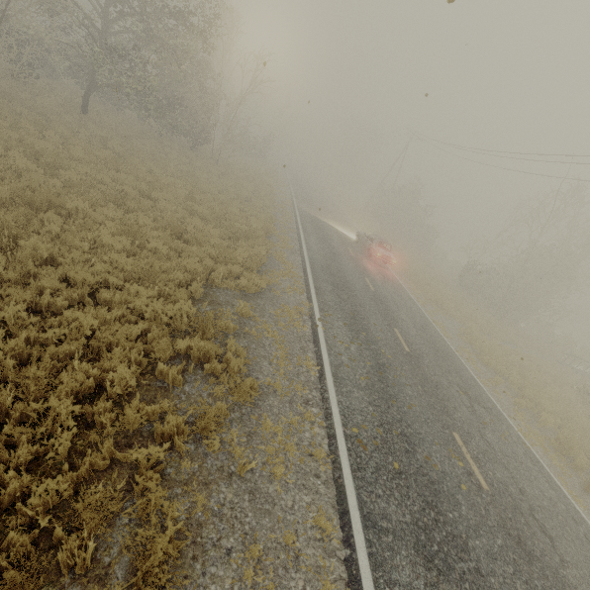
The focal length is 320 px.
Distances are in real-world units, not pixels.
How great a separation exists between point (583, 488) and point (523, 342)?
1590 cm

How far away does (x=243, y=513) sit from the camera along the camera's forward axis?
176 inches

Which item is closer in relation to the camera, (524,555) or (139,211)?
(524,555)

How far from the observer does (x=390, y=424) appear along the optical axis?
24.5 feet

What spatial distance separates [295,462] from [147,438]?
101 inches

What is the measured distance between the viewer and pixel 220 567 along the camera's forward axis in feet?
12.5

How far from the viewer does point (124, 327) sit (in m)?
5.85

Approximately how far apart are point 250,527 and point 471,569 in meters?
3.80

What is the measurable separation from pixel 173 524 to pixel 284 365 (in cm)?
432

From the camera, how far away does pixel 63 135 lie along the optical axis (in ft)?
45.9

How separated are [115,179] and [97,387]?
1050cm

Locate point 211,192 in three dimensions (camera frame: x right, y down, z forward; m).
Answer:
(-4.69, -5.72, 17.71)

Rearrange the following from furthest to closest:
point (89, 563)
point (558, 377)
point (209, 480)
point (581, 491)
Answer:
point (558, 377), point (581, 491), point (209, 480), point (89, 563)

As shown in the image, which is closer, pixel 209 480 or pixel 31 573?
pixel 31 573

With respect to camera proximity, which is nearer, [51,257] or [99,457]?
[99,457]

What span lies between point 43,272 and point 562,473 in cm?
1519

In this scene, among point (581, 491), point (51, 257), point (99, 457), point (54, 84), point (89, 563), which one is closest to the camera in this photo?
point (89, 563)

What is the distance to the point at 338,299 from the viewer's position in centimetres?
1274

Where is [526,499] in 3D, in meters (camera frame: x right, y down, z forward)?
(5.38, 4.77, 7.44)

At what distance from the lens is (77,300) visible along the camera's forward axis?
647cm

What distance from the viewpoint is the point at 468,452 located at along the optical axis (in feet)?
25.9

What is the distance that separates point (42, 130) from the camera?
1303 cm

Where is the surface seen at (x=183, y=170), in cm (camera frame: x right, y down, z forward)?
(-667, -741, 1891)
